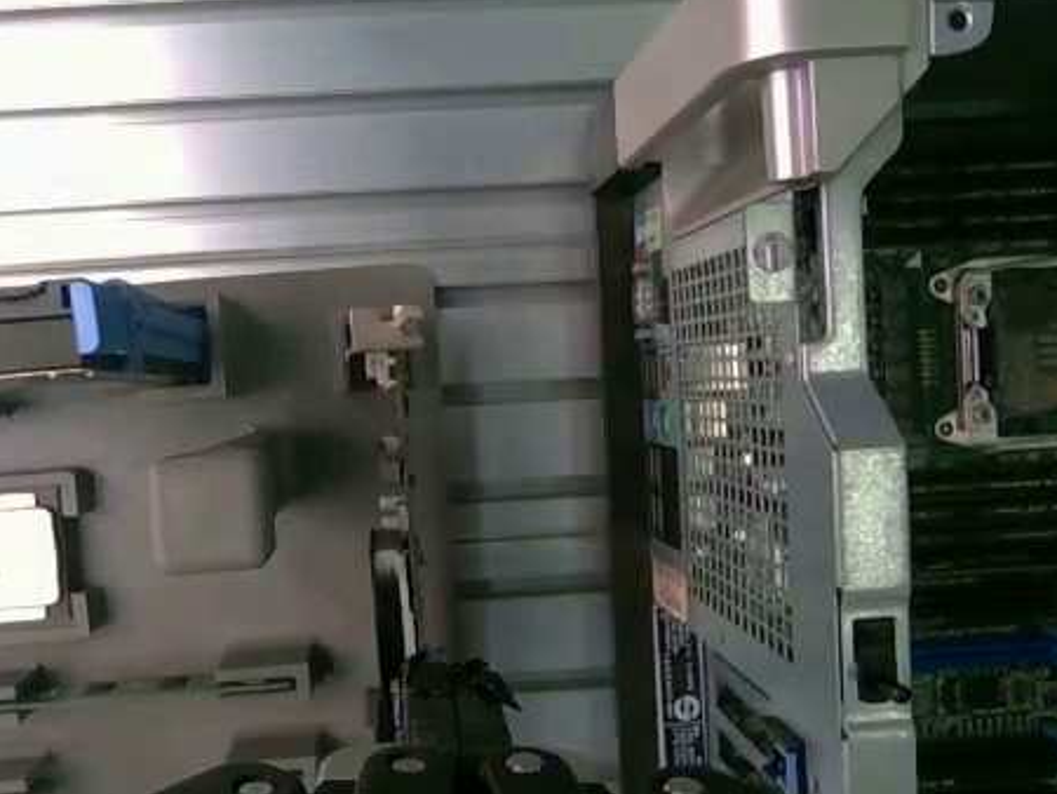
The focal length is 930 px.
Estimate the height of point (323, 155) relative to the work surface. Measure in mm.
~0 mm
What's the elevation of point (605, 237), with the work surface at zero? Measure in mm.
~15 mm
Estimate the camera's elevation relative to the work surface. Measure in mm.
~374 mm
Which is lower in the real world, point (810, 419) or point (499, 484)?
point (499, 484)
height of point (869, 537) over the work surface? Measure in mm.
~167 mm
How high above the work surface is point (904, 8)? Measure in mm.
~167 mm
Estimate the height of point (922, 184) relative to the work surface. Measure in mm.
~18 mm
